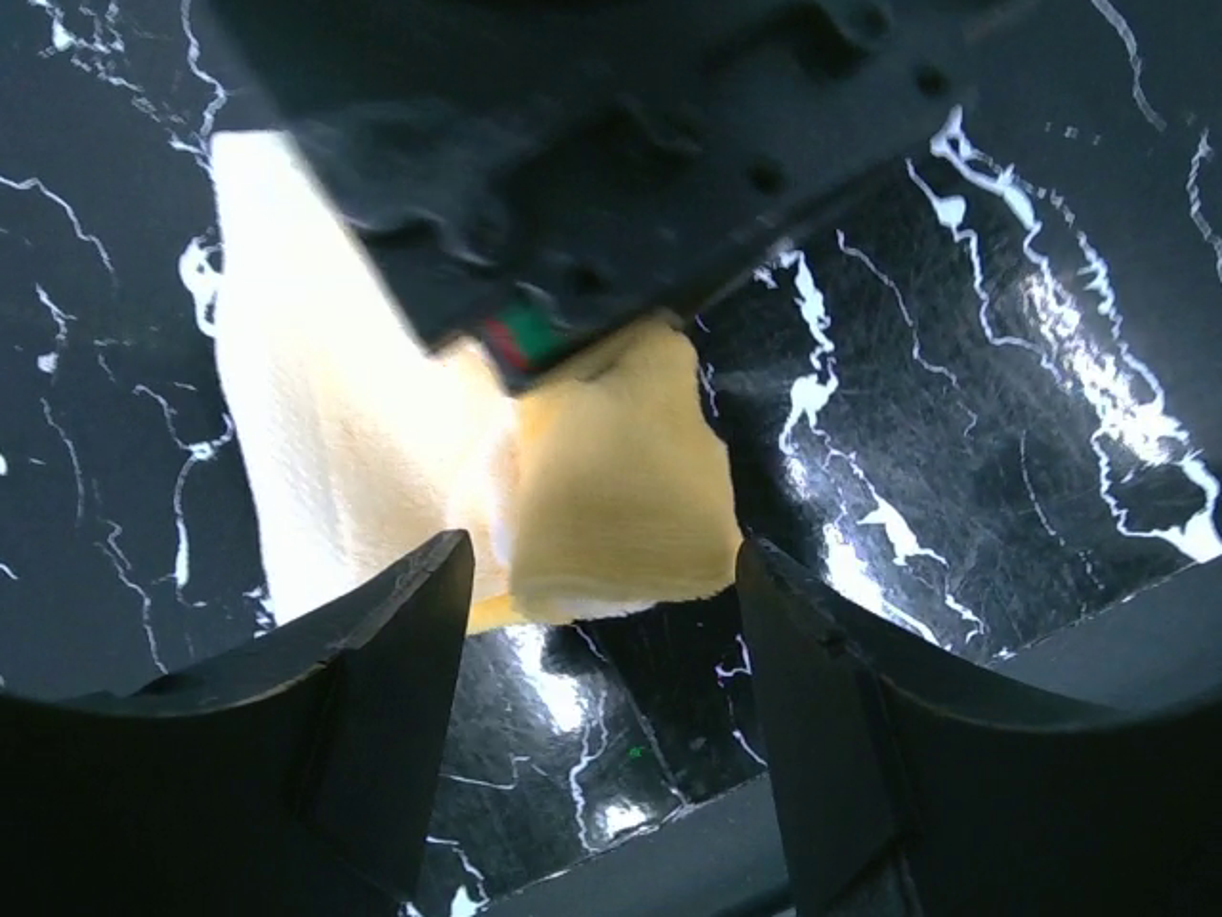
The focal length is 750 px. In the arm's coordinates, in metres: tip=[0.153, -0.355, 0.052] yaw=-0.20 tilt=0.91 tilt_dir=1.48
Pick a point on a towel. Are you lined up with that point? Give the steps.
Towel: at (587, 486)
Going straight down, the gripper lands at: (606, 560)
Gap right in the picture ≈ -0.004 m
Gap up in the picture ≈ 0.015 m
Picture right, in the arm's axes = (cos(yaw), sin(yaw)) = (cos(-0.20), sin(-0.20)) = (0.980, -0.199)
Picture up, in the arm's axes = (-sin(yaw), cos(yaw)) = (0.199, 0.980)
Move = gap right × picture right + gap up × picture up = -0.004 × (0.980, -0.199) + 0.015 × (0.199, 0.980) = (-0.001, 0.015) m
Goal = tip + move = (0.153, -0.355) + (-0.001, 0.015) = (0.152, -0.340) m
Distance to move = √((-0.001)² + 0.015²) = 0.015 m
Lined up (within 0.02 m)? 0.015 < 0.02, so yes
